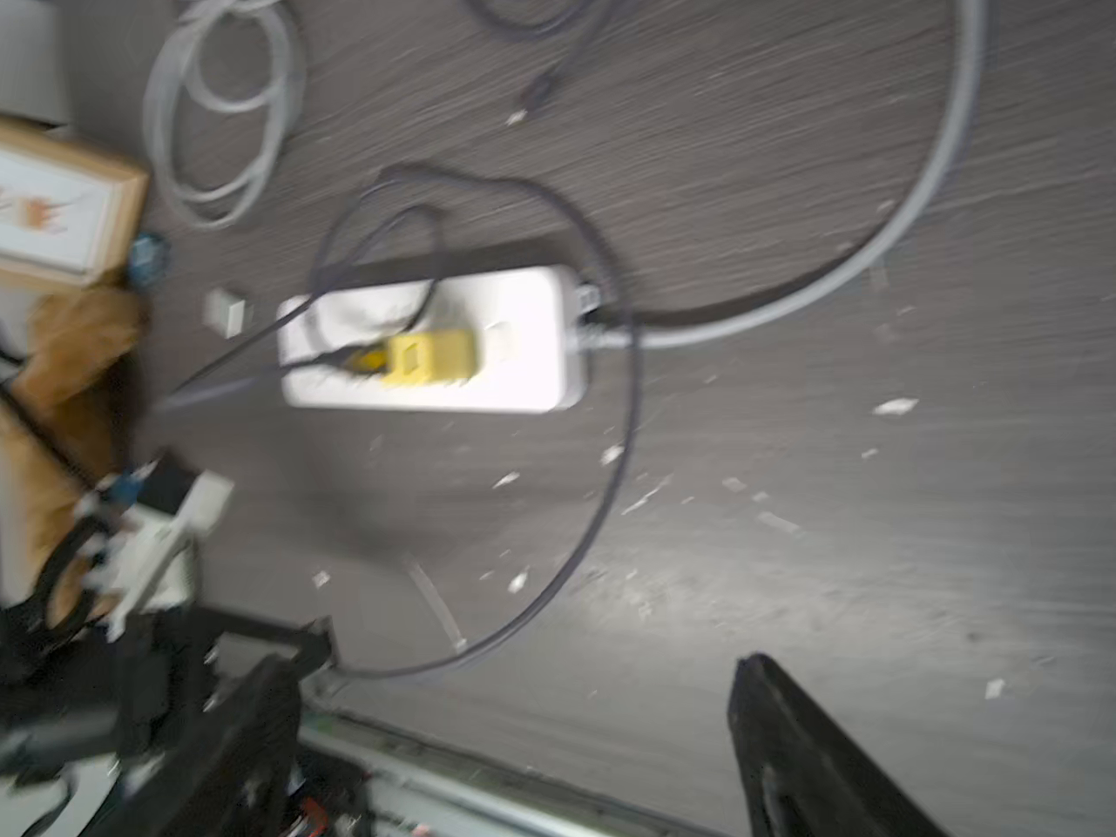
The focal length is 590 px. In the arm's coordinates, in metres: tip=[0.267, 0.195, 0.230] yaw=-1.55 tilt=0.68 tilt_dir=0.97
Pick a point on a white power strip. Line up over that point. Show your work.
White power strip: pixel (523, 308)
Going straight down, the gripper lands at: (784, 428)
Error right in the image ≈ -0.129 m
Error up in the image ≈ 0.052 m
Image right, in the arm's axes = (cos(yaw), sin(yaw)) = (cos(-1.55), sin(-1.55)) = (0.021, -1.000)
Image up, in the arm's axes = (-sin(yaw), cos(yaw)) = (1.000, 0.021)
Move = error right × image right + error up × image up = -0.129 × (0.021, -1.000) + 0.052 × (1.000, 0.021) = (0.049, 0.130) m
Target = tip + move = (0.267, 0.195) + (0.049, 0.130) = (0.316, 0.325) m
Distance to move = √(0.049² + 0.130²) = 0.139 m
Already lined up (within 0.02 m)? 0.139 ≥ 0.02, so no
